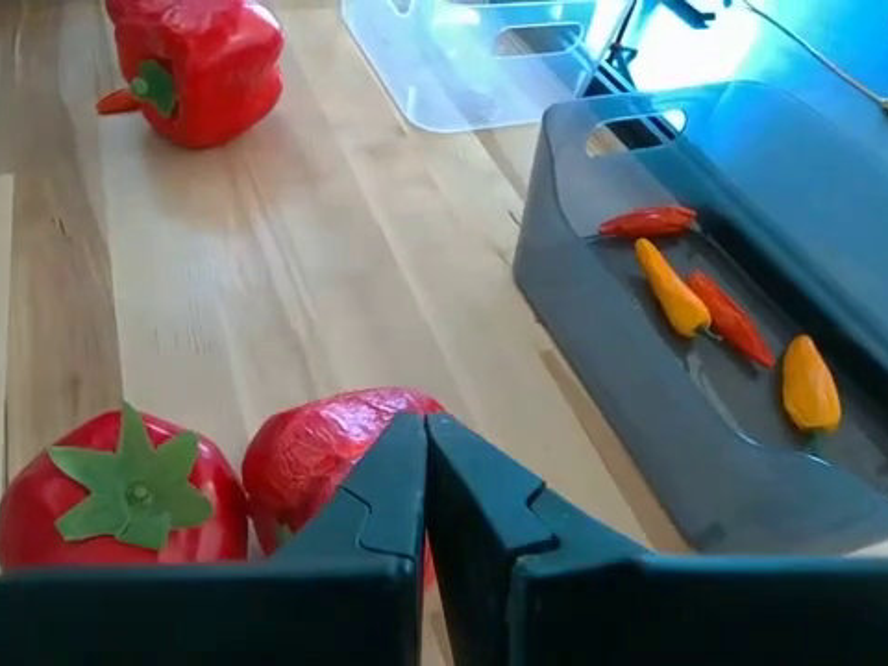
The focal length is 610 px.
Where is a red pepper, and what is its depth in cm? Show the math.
Position in the image: (737, 326)
Endpoints: (688, 279), (772, 363)
Apparent size = √((772 − 688)² + (363 − 279)²) = 119 px
Actual size ≈ 5.3 cm
Depth = focal length × actual size ÷ apparent size = 610 × 5.3 ÷ 119 = 27.2 cm
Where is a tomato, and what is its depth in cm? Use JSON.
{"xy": [176, 491], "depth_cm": 15.5}
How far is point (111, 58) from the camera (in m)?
0.397
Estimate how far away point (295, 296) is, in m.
0.282
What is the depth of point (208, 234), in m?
0.303
